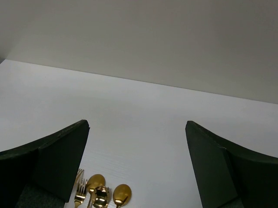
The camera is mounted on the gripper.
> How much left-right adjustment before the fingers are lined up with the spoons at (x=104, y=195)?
0.079m to the left
